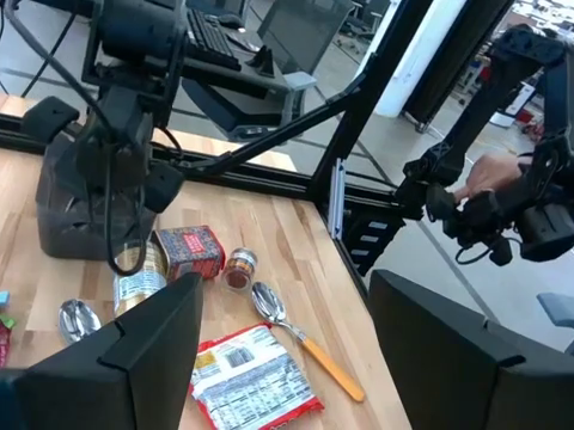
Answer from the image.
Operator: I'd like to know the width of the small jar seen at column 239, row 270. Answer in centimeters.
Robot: Roughly 3.9 cm.
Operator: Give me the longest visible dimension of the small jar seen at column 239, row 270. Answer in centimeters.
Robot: Roughly 5.7 cm.
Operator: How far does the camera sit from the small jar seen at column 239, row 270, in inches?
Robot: Roughly 20.5 in.
